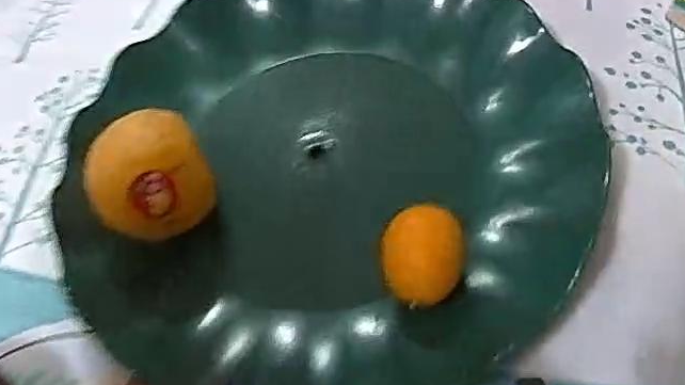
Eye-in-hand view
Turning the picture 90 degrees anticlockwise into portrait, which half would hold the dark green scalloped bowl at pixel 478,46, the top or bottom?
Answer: top
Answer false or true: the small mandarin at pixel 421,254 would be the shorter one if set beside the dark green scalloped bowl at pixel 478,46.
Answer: true
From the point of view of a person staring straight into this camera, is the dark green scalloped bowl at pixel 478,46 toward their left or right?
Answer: left
